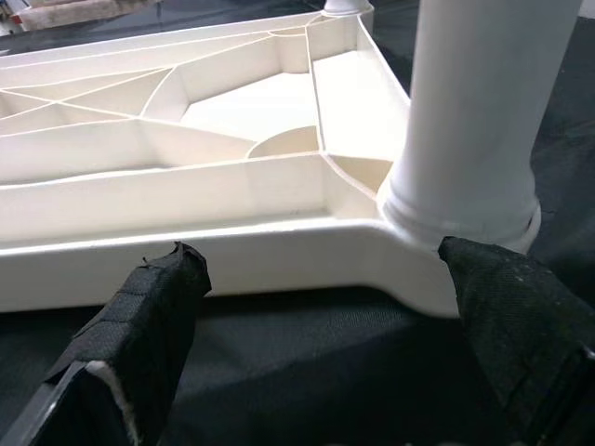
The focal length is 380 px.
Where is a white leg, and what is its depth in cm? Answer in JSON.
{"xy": [488, 55], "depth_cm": 8.5}
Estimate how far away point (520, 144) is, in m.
0.10
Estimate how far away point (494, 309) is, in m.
0.08
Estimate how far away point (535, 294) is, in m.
0.07
